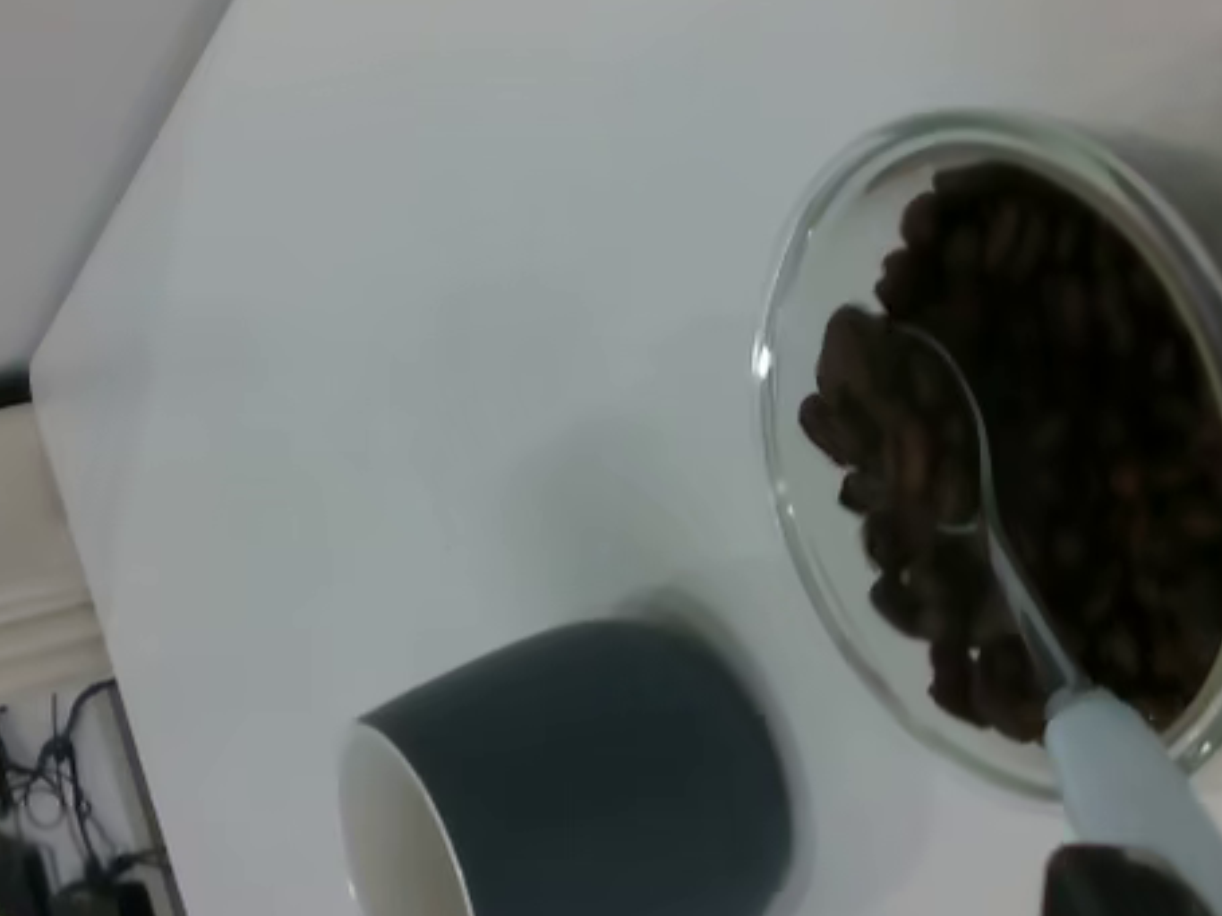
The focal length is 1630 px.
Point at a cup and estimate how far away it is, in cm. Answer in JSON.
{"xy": [565, 828], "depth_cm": 35.6}
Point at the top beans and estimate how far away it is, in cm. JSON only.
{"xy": [1102, 479], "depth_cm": 19.8}
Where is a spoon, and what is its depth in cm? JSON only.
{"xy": [995, 560], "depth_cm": 21.4}
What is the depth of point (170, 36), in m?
0.58
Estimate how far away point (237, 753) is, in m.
0.77
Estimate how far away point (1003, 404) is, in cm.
20.9
